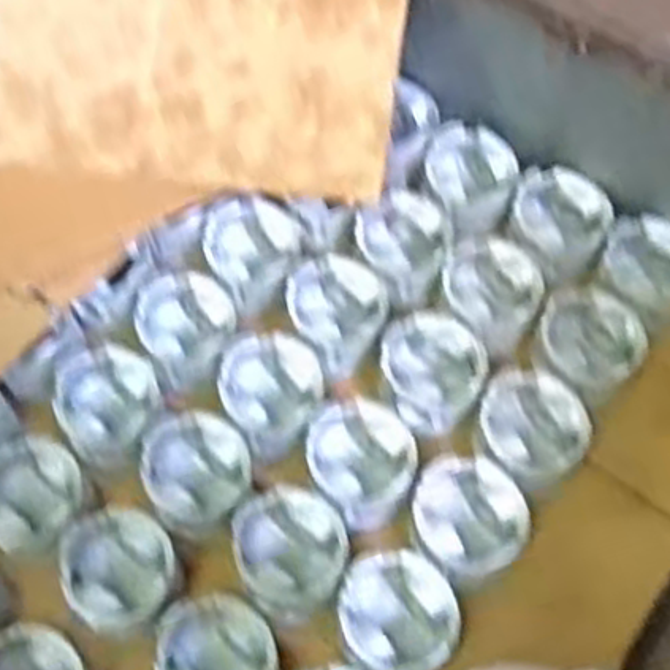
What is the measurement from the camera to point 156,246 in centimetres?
101.2

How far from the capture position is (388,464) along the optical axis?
36.27 inches

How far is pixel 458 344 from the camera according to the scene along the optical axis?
0.97 m

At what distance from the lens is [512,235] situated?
1.04 metres

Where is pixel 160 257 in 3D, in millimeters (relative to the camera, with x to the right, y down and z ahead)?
(-167, -75, 1014)

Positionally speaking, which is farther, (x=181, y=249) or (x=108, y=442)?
(x=181, y=249)

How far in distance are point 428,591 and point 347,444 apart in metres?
0.15

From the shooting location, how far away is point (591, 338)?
1.00m

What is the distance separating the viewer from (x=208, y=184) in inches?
39.27

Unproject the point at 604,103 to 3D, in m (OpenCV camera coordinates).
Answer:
(0.241, -0.208, 0.955)

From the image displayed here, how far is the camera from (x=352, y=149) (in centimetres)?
95.3

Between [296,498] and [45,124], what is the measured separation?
436 millimetres

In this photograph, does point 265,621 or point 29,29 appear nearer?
point 265,621

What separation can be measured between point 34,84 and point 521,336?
1.726 ft

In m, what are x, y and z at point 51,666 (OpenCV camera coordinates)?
(-0.218, 0.252, 0.840)

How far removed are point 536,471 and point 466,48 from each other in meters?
0.40

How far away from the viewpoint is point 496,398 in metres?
0.94

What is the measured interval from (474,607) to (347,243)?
1.150 feet

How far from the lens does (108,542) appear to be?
2.935 ft

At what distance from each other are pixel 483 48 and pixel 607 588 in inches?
19.36

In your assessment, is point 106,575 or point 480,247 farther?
point 480,247
